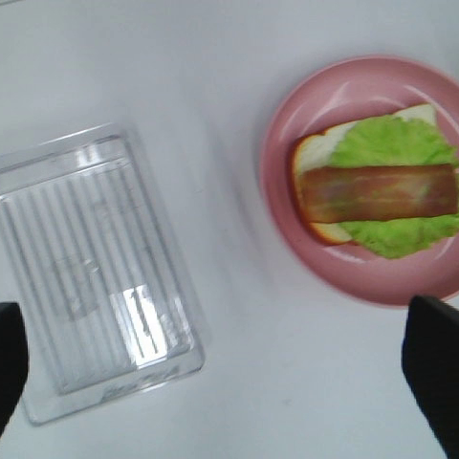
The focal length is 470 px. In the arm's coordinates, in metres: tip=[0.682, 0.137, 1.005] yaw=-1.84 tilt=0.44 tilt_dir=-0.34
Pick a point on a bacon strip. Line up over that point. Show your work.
Bacon strip: pixel (382, 193)
Spot straight below the gripper: (196, 271)
Gap right in the picture: about 0.148 m
Gap up in the picture: about 0.065 m
Picture right, in the arm's axes = (cos(yaw), sin(yaw)) = (cos(-1.84), sin(-1.84)) = (-0.266, -0.964)
Picture up, in the arm's axes = (-sin(yaw), cos(yaw)) = (0.964, -0.266)
Move = gap right * picture right + gap up * picture up = 0.148 * (-0.266, -0.964) + 0.065 * (0.964, -0.266) = (0.023, -0.160) m
Target = tip + move = (0.682, 0.137) + (0.023, -0.160) = (0.705, -0.023) m
Distance to move = sqrt(0.023^2 + (-0.160)^2) = 0.162 m
Lined up before moving (within 0.02 m)? 0.162 >= 0.02, so no
